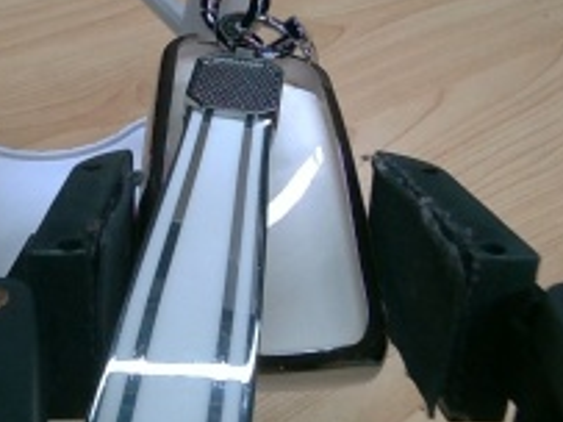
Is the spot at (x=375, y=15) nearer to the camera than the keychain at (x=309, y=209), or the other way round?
the keychain at (x=309, y=209)
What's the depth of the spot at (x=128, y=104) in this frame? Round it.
approximately 10 inches
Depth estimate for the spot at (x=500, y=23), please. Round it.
approximately 15 inches
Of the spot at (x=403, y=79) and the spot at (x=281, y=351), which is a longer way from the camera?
the spot at (x=403, y=79)
